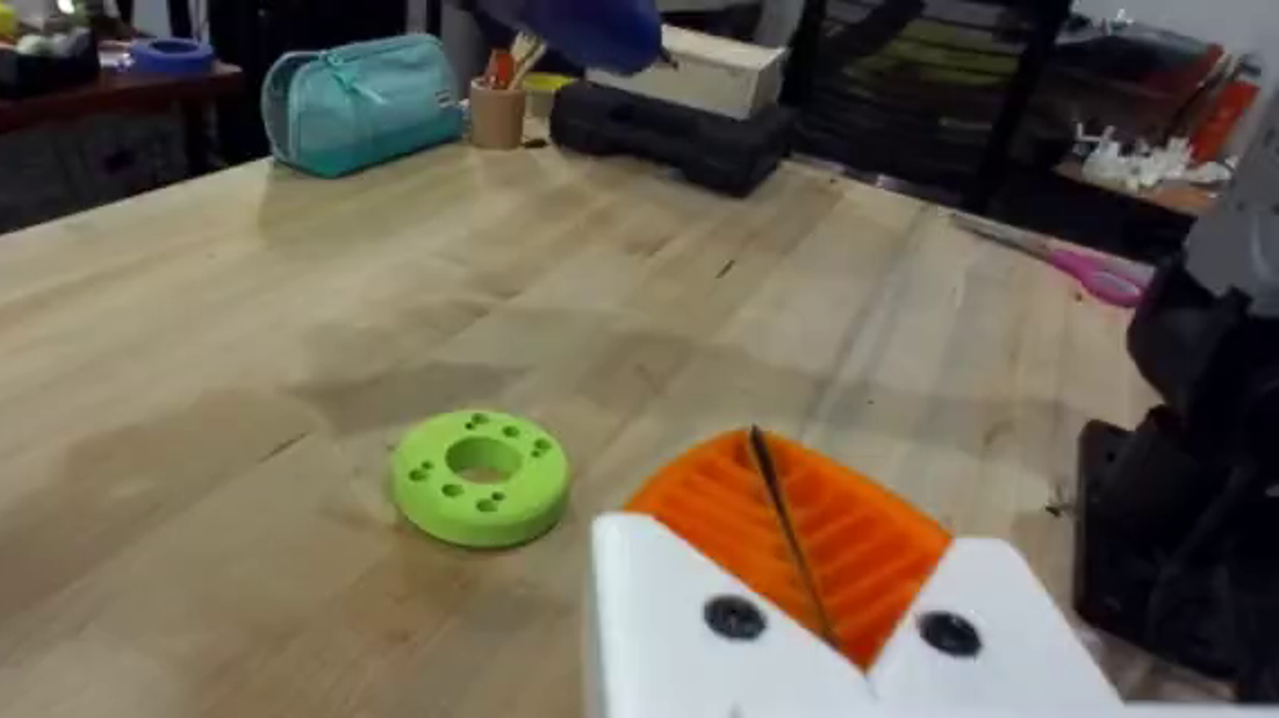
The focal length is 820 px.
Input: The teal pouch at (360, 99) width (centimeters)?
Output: 10.4 cm
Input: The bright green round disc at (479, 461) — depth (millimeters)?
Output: 426 mm
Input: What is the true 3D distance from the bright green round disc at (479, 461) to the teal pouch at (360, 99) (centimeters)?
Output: 44.8 cm
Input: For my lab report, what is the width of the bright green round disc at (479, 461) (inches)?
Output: 3.3 in
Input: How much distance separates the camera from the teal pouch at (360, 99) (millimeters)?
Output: 727 mm
